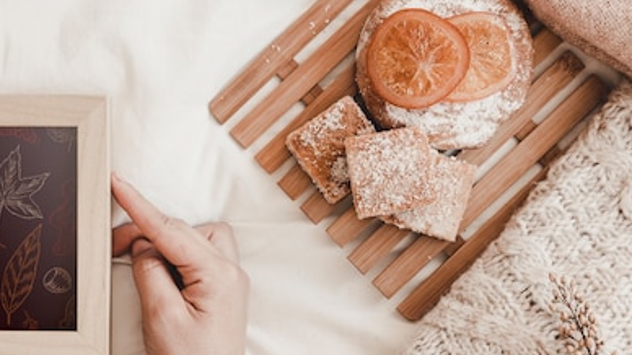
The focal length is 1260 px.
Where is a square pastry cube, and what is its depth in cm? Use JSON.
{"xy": [329, 145], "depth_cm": 77.1}
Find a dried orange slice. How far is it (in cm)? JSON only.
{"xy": [416, 59], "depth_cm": 74.2}
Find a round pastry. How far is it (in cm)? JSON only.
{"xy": [469, 93], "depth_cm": 75.2}
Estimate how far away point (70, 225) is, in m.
0.755
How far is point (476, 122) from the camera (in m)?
0.762
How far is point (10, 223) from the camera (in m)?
0.756
